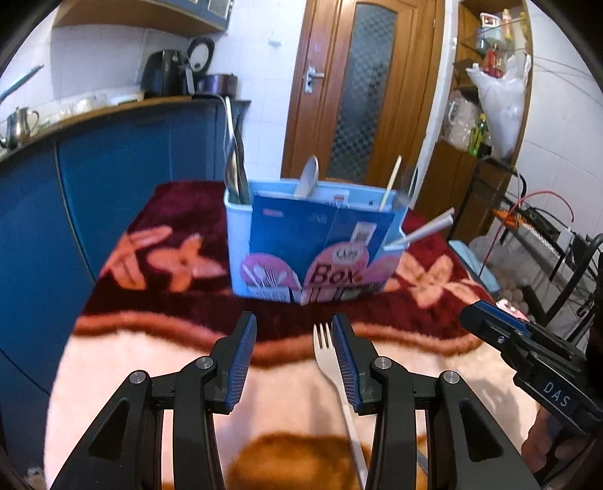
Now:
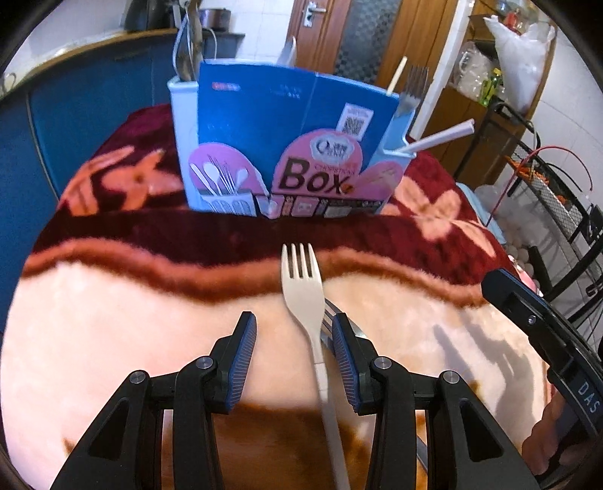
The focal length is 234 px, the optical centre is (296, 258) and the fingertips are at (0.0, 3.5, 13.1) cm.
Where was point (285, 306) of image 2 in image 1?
[318, 368]
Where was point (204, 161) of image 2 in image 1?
[254, 265]
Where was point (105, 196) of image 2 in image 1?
[152, 274]
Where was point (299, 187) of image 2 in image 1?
[323, 282]
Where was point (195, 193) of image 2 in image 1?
[241, 284]
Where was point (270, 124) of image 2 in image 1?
[304, 241]
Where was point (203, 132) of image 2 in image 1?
[254, 244]
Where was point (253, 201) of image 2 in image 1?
[289, 292]
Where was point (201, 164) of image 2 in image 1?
[252, 267]
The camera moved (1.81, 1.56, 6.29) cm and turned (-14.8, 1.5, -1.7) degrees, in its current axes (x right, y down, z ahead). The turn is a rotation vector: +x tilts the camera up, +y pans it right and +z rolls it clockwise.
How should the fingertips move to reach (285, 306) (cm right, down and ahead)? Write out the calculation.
Same point in image 1: (318, 368)
Lens distortion: too large to triangulate
Depth by eye ≈ 13.9 cm
Right of the camera = (x − centre x) × depth / focal length = (285 − 296) × 13.9 / 234 = -0.7 cm
Down from the camera = (y − centre y) × depth / focal length = (306 − 258) × 13.9 / 234 = 2.9 cm
Offset = (right, down, depth) − fingertips = (-0.7, 2.9, 13.9) − (0.0, 3.5, 13.1) = (-0.7, -0.6, 0.8) cm
Between the fingers? maybe
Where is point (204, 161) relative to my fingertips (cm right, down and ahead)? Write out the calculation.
Same point in image 1: (254, 265)
Lens distortion: too large to triangulate
Depth by eye ≈ 13.5 cm
Right of the camera ≈ -6.0 cm
Down from the camera ≈ -6.3 cm
Offset = (right, down, depth) − fingertips = (-6.0, -6.3, 13.5) − (0.0, 3.5, 13.1) = (-6.0, -9.8, 0.4) cm
Between the fingers? no
